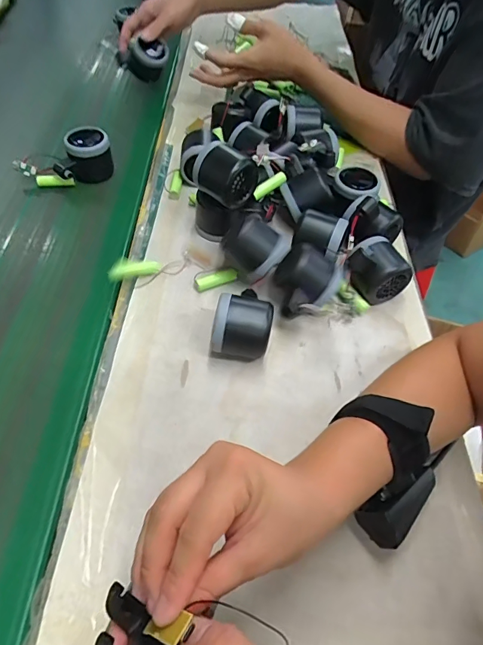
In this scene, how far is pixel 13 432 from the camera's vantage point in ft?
1.294

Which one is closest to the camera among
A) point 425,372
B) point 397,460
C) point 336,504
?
point 336,504

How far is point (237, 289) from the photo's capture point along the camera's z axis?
49.9cm

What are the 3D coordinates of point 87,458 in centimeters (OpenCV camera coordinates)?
(-13.3, 11.7, 37.1)

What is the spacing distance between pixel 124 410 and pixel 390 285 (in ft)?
0.999

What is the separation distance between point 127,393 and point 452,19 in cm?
59.6

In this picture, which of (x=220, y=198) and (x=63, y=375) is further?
(x=220, y=198)

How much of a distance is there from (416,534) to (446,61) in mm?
577

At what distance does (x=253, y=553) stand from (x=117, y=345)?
27.7 centimetres

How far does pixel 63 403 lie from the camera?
41.4 cm

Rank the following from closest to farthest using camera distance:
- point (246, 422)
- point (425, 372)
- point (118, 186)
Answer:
point (425, 372) < point (246, 422) < point (118, 186)

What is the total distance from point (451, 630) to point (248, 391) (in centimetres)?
23.6

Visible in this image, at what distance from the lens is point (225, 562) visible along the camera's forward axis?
219 mm

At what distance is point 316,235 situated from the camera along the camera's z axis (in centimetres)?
50.8

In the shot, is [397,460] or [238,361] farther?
[238,361]

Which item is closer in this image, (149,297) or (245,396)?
(245,396)

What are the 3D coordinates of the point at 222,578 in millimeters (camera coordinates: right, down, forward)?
(-9, 128, 216)

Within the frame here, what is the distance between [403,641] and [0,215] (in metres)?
0.628

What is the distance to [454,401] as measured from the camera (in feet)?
1.104

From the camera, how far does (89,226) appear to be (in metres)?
0.585

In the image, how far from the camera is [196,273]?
508mm

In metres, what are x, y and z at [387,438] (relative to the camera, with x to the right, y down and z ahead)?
(0.100, 0.080, 0.296)

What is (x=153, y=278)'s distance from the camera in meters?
0.500
